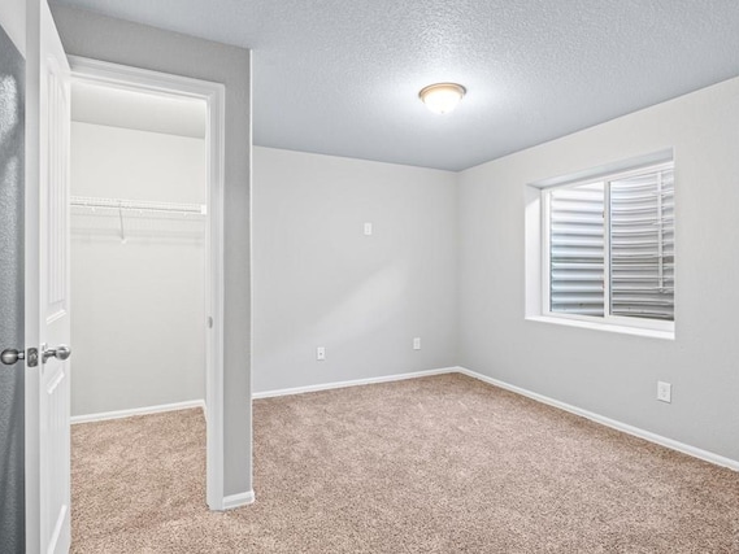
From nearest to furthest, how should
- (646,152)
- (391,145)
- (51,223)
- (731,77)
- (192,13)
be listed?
(51,223) < (192,13) < (731,77) < (646,152) < (391,145)

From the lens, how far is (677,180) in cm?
277

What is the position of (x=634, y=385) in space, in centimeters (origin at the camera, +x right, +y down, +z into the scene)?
(183, 75, 302)

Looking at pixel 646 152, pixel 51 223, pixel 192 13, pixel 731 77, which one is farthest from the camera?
pixel 646 152

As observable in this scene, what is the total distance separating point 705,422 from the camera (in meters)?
2.61

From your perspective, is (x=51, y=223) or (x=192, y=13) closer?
(x=51, y=223)

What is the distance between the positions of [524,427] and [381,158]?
8.91 ft

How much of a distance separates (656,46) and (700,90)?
2.47 feet

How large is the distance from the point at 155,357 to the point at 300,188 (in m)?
1.90

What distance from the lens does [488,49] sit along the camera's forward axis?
7.22 ft

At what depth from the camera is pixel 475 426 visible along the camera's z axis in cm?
316

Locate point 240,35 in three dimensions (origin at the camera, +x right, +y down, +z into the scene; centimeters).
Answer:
(-61, -114, 207)

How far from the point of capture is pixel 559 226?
13.0ft

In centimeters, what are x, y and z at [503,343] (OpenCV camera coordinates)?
(128, 63, 418)

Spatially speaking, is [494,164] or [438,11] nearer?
[438,11]

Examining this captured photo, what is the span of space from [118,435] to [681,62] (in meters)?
4.08

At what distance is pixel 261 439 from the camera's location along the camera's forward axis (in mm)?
2935

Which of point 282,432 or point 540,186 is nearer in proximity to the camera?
point 282,432

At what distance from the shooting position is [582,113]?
9.96 ft

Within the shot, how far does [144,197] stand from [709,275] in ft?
13.0

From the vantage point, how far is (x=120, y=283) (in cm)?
340

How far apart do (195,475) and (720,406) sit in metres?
3.02

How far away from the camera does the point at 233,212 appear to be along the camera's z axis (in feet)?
6.86
